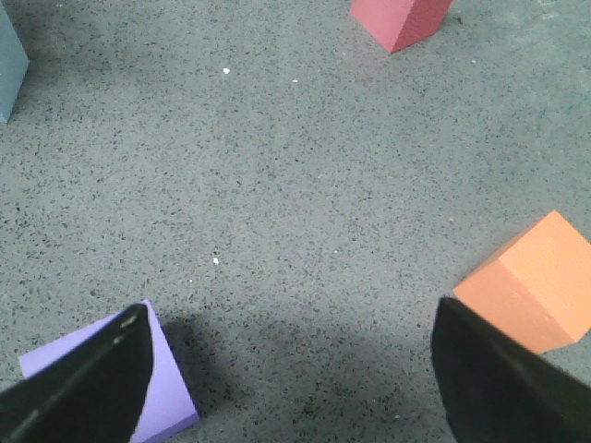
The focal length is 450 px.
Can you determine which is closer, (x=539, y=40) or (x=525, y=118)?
(x=525, y=118)

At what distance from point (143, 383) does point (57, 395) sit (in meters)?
0.03

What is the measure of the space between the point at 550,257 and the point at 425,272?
0.08 meters

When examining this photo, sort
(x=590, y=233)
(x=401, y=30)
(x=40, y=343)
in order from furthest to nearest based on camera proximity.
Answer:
1. (x=401, y=30)
2. (x=590, y=233)
3. (x=40, y=343)

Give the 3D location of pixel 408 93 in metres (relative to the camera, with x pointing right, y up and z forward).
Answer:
(0.102, 0.103, 0.402)

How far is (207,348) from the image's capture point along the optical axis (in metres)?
0.28

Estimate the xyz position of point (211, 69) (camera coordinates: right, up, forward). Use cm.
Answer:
(-6.7, 11.7, 37.8)

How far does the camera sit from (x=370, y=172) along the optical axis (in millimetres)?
357

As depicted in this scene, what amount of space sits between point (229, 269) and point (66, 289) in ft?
0.33

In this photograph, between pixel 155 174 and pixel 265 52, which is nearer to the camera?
pixel 155 174

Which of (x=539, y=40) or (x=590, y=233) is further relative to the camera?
(x=539, y=40)

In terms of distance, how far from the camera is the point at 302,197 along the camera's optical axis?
1.107 ft

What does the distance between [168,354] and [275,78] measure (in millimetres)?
250

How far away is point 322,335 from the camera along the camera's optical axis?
0.29 m

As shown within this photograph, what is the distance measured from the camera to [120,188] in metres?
0.32

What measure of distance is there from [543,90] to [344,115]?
0.20m

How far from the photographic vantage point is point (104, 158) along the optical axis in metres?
0.33

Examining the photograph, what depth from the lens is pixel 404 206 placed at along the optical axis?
1.142 feet

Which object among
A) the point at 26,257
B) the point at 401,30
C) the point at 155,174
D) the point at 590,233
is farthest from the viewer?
the point at 401,30

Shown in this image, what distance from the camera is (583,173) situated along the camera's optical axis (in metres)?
0.39

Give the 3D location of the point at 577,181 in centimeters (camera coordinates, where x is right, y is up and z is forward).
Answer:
(24.0, 2.5, 38.7)

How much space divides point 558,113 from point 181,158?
0.34 meters

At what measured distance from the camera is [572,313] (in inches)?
10.18
